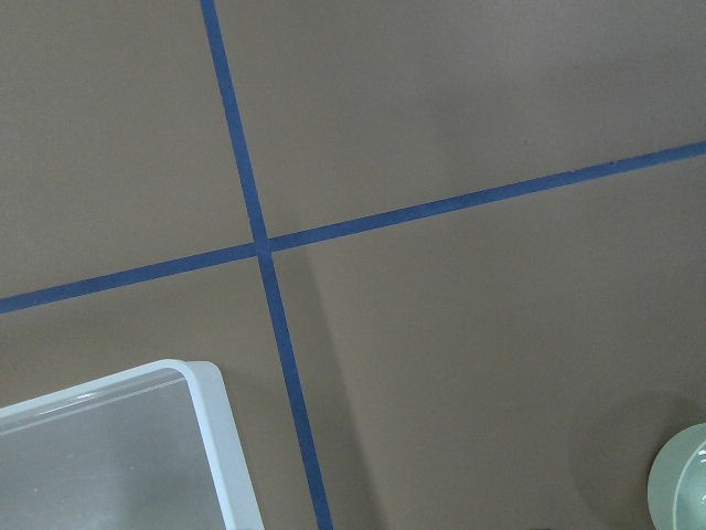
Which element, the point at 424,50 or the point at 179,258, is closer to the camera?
the point at 179,258

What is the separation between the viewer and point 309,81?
37.2cm

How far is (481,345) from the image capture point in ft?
1.19

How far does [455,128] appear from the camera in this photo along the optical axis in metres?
0.38

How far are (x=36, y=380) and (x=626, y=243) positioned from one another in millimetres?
424

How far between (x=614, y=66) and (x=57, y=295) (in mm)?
436

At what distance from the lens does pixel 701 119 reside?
0.39m

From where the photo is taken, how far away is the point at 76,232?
1.158 feet

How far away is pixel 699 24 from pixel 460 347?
0.31 metres

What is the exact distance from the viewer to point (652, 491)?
1.159ft

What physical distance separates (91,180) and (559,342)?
0.35m

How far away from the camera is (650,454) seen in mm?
366

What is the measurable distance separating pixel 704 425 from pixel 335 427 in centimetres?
26.0

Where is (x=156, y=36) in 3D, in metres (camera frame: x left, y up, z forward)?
(0.141, 0.166, 0.367)

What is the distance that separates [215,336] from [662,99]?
37.4 cm

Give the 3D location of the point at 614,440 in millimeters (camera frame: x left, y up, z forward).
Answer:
(-186, -122, 365)

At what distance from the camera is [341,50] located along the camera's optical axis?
375mm

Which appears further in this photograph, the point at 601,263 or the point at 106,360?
the point at 601,263

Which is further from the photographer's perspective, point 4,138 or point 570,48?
point 570,48

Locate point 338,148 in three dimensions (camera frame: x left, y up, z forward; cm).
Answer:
(1.1, 8.6, 36.9)

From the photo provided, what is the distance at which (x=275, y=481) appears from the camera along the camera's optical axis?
34.8cm
